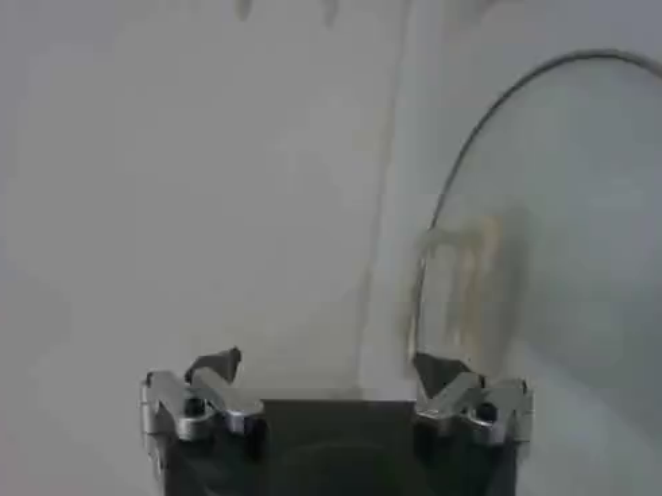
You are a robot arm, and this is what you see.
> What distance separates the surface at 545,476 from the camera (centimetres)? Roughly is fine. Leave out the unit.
24
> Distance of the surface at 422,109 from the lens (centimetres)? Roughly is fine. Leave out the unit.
48
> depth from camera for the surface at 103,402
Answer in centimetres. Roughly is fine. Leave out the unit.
62
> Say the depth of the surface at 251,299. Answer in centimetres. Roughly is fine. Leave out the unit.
63
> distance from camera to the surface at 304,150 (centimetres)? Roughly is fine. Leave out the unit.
61
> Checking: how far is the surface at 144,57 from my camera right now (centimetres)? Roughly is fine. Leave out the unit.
56
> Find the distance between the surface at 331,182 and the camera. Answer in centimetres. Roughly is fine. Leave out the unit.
62
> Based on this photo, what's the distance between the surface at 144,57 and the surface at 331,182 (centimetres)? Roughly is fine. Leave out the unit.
29
